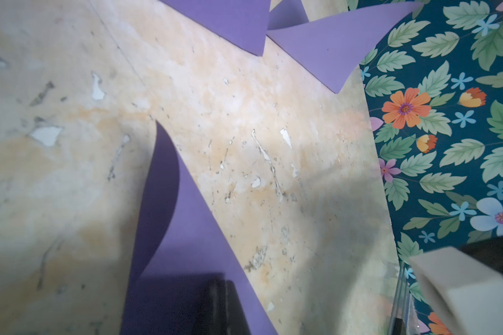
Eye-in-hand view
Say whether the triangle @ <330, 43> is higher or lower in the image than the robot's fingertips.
In the image, the triangle @ <330, 43> appears higher than the robot's fingertips.

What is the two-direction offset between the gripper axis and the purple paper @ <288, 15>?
The offset is 7.4 cm right and 14.1 cm up.

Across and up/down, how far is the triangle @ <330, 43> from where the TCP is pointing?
Move 11.6 cm right and 11.3 cm up.

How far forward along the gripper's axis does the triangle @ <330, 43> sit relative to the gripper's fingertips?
19.3 cm forward.

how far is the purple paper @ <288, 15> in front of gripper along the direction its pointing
Close to 21.9 cm.

